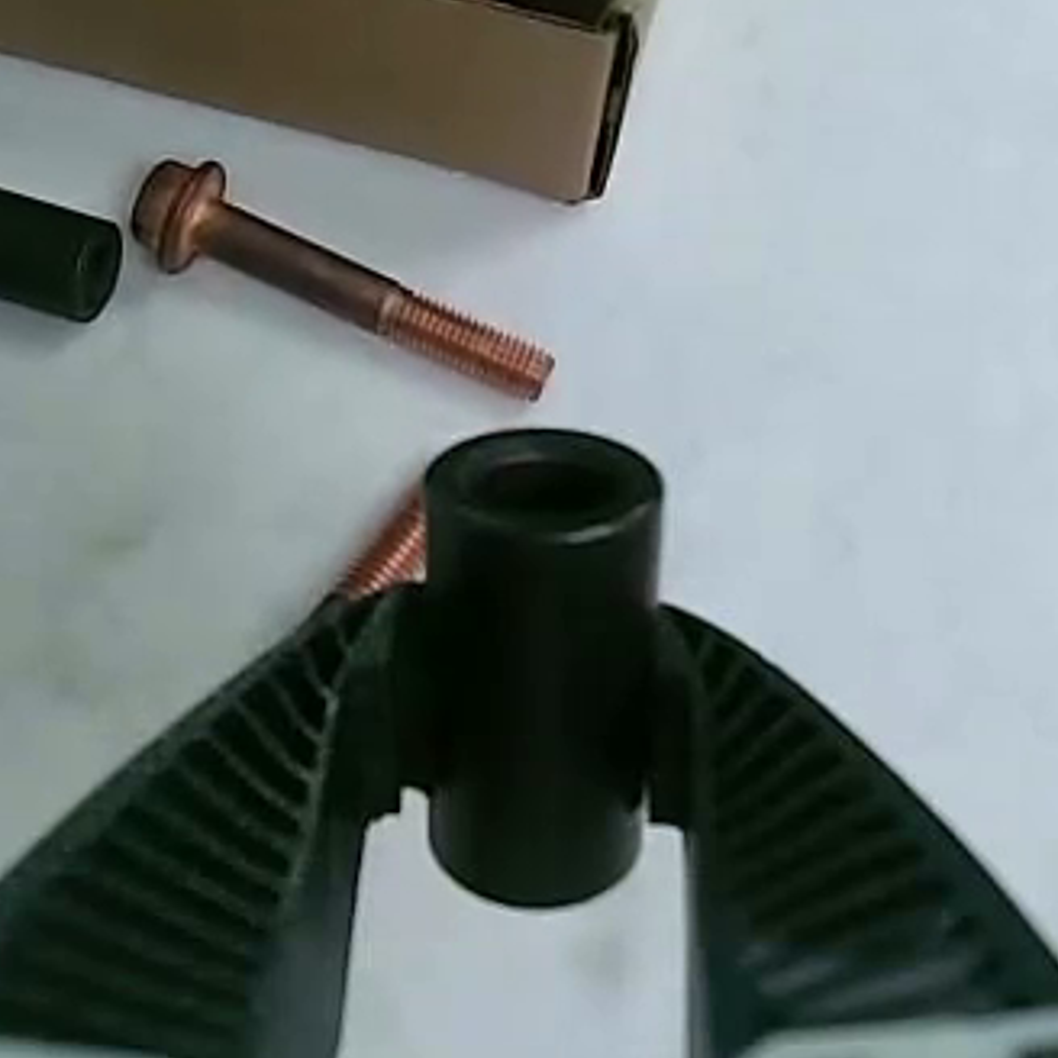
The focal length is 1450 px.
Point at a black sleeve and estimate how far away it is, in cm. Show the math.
Pixel: (553, 785)
Opposite edges: (534, 908), (550, 431)
Span in the image = sqrt((550 - 534)^2 + (908 - 431)^2) = 477 px
Real span ≈ 4.4 cm
Distance = focal length * real span / span in the image = 1450 * 4.4 / 477 = 13.4 cm
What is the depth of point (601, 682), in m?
0.126
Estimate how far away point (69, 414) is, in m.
0.244
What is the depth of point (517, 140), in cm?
25.2
